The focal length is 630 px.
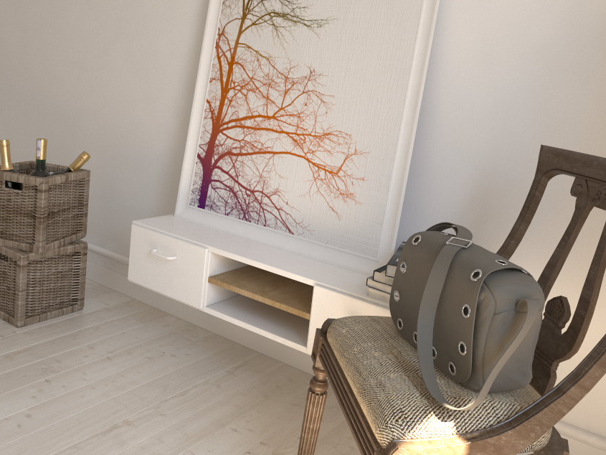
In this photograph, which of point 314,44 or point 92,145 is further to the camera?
point 92,145

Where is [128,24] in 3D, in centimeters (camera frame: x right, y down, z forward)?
(-71, -82, 249)

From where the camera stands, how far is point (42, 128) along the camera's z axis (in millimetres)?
2908

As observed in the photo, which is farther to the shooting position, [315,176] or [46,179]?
[46,179]

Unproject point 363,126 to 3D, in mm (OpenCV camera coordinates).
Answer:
(176, -295, 1833)

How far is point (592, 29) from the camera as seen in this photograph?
5.08ft

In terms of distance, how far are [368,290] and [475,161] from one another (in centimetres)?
48

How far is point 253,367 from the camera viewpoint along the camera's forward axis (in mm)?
2190

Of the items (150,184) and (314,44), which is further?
(150,184)

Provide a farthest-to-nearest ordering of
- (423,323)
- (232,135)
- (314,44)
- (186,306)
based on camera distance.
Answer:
(186,306)
(232,135)
(314,44)
(423,323)

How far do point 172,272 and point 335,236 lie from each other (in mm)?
543

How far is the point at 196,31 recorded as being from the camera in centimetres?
229

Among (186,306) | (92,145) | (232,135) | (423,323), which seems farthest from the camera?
(92,145)

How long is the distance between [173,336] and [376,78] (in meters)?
1.21

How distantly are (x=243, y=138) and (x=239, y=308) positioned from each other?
21.7 inches

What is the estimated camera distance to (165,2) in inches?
93.1

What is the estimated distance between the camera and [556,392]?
1074 millimetres

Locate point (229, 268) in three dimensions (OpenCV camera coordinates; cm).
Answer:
(-23, 13, 204)

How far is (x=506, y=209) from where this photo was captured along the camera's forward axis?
174 cm

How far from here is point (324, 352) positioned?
1418 millimetres

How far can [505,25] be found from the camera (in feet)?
5.46

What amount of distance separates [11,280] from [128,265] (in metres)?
0.48

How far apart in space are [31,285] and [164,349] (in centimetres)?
54
